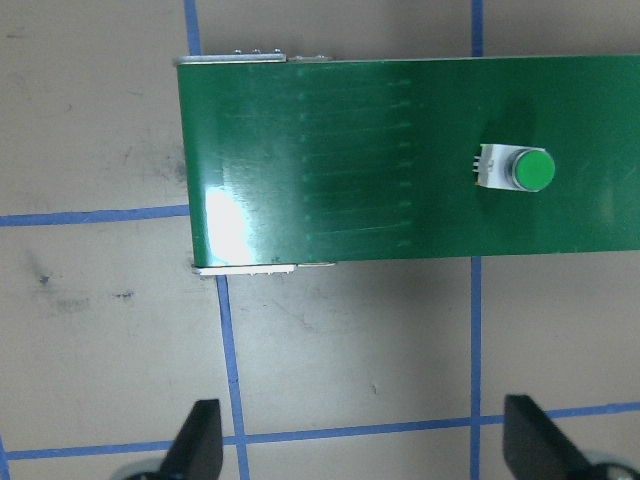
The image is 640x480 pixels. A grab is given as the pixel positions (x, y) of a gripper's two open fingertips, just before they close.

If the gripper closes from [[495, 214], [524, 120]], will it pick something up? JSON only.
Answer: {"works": true}

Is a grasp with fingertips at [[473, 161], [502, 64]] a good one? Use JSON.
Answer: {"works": false, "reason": "misses"}

